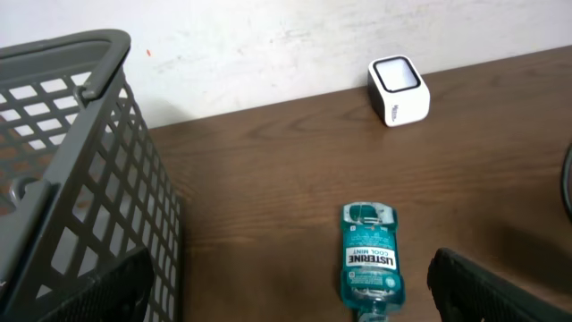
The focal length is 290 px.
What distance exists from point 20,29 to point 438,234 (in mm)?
766

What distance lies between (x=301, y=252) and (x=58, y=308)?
357 millimetres

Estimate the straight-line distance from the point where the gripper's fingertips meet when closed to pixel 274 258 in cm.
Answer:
32.0

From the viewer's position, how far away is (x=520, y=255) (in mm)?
355

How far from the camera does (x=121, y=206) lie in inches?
10.87

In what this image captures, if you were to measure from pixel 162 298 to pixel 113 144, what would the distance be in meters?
0.16

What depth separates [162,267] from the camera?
31.1 cm

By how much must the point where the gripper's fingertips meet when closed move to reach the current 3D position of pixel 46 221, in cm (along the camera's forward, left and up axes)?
(5.6, 12.6, 0.2)

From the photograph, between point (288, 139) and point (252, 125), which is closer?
point (288, 139)

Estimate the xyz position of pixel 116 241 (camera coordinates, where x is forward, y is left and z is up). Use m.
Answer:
(0.248, 0.148, -0.068)

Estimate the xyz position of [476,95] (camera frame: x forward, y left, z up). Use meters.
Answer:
(0.591, -0.387, 0.136)

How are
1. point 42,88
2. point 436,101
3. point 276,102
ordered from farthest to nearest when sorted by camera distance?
point 276,102 → point 436,101 → point 42,88

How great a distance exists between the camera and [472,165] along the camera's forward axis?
1.520 ft

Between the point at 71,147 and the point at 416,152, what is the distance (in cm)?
48.1

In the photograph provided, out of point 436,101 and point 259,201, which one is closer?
point 259,201

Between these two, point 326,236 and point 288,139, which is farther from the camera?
point 288,139

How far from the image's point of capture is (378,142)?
53.3 centimetres

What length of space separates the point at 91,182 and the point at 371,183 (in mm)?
378

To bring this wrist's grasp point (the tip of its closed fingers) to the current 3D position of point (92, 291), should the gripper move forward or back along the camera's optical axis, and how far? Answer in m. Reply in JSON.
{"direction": "back", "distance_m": 0.023}

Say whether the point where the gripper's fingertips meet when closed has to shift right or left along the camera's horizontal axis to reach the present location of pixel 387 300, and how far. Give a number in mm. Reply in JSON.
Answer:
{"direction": "right", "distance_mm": 108}

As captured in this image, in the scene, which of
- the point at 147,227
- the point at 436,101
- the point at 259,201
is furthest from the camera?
the point at 436,101

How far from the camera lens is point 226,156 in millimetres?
567

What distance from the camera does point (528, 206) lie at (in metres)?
0.40

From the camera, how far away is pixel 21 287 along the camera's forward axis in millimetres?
132

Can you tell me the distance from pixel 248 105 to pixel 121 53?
0.41 metres

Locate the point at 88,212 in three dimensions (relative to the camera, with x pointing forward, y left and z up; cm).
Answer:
(20.1, 14.0, -3.6)

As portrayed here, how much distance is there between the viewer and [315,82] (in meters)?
0.66
